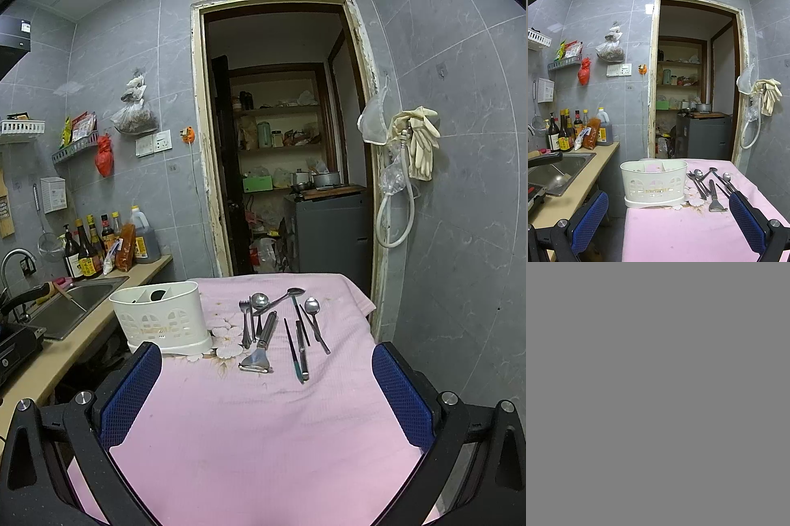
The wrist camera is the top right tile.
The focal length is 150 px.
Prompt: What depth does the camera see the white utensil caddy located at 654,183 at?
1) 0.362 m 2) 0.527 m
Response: 1

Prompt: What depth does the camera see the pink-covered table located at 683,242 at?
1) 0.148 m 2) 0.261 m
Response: 2

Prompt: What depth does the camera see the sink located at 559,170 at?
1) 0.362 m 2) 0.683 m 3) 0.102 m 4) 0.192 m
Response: 2

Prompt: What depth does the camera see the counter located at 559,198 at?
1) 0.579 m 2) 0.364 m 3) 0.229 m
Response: 2

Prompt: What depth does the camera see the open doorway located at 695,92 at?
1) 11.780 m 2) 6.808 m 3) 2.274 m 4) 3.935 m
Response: 3

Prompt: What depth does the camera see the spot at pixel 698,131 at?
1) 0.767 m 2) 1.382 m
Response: 2

